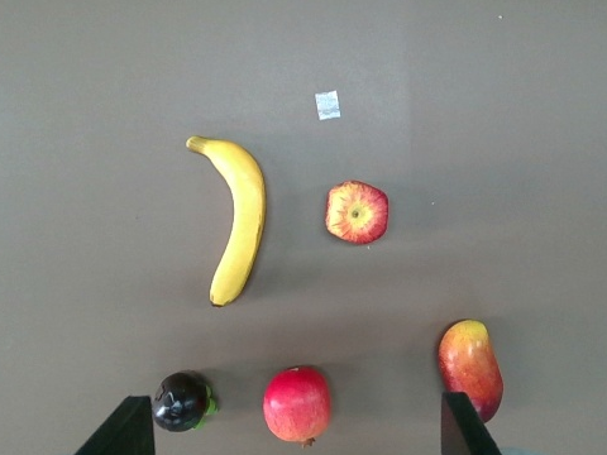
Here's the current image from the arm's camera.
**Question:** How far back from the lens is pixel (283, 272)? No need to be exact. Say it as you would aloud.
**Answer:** Fifty-seven centimetres.

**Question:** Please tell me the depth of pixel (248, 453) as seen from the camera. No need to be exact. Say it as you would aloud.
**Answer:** Sixty centimetres.

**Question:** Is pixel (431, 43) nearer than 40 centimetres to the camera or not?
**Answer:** No.

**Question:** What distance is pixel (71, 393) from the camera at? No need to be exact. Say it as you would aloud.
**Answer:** Sixty centimetres.

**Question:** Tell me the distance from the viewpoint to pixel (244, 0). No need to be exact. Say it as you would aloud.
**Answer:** Fifty-three centimetres.

